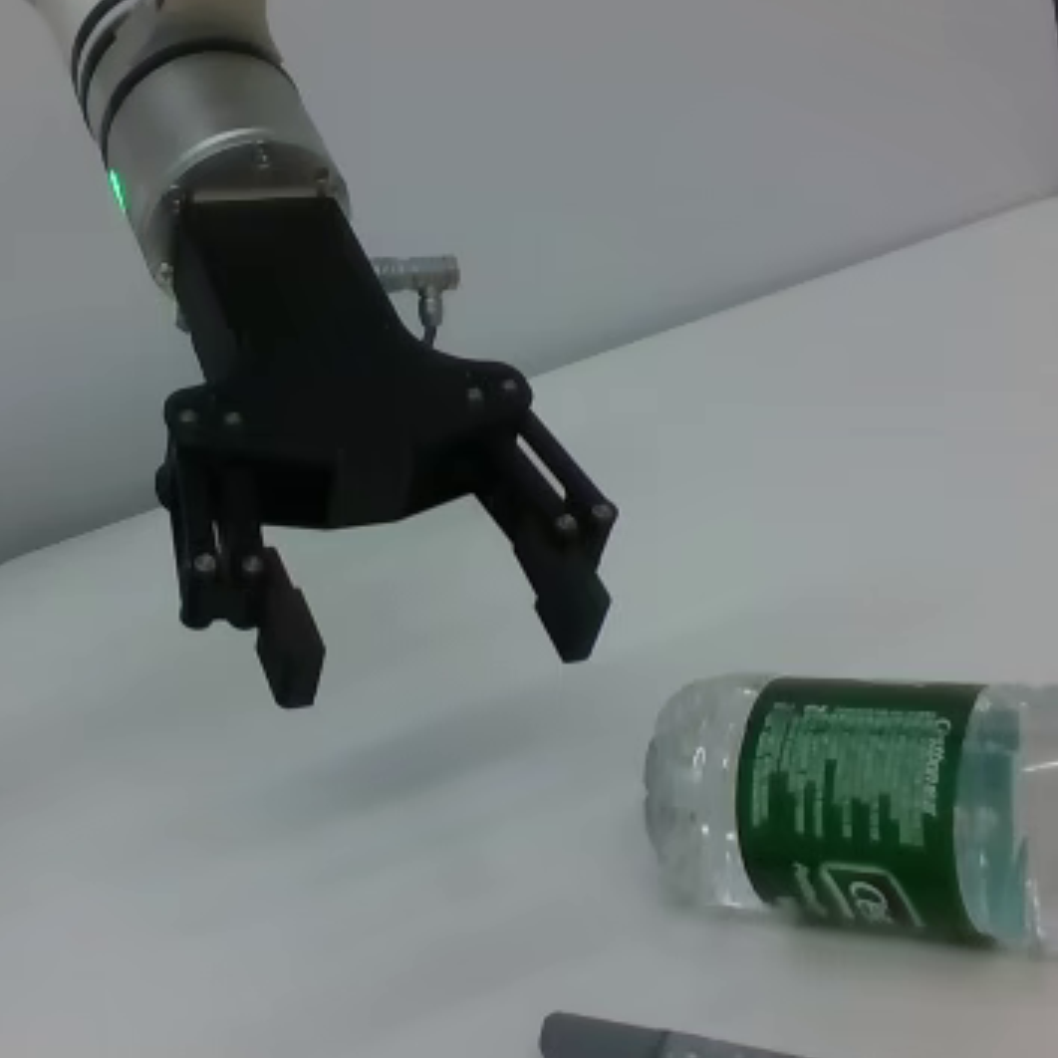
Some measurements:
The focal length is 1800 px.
Q1. Should a centred tool travel away from or towards the right side of the frame to grab the bottle @ x=1017, y=817?
A1. towards

Q2. Reading the image from right to left, which do you come to first, the green label @ x=844, y=772 or the bottle @ x=1017, y=817?
A2. the bottle

